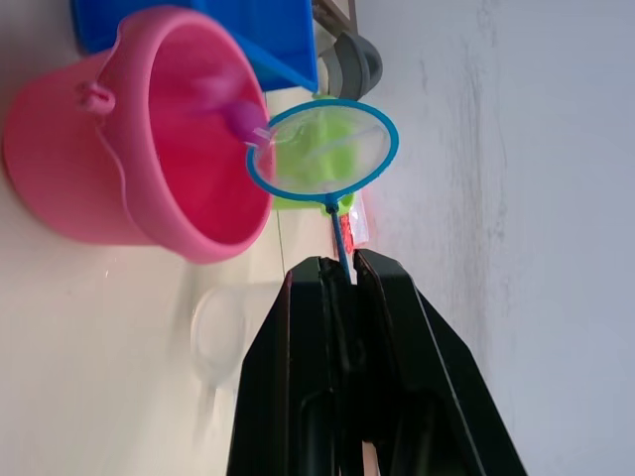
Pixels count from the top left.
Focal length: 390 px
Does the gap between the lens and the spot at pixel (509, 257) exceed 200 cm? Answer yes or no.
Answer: No
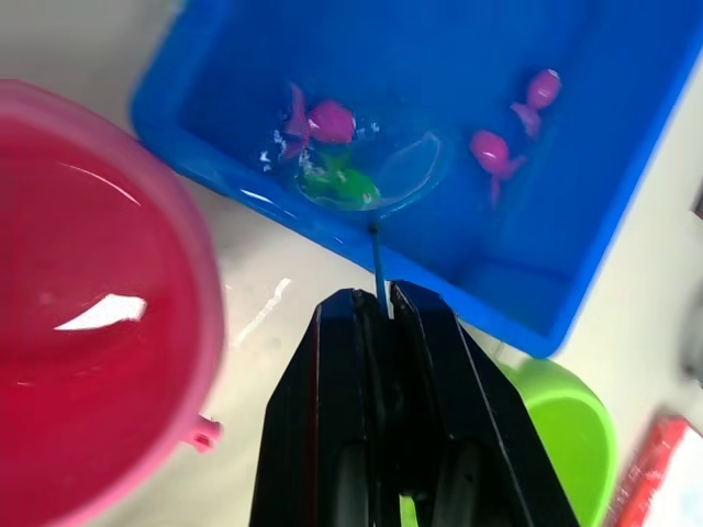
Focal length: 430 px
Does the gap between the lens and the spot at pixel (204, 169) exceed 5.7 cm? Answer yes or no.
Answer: Yes
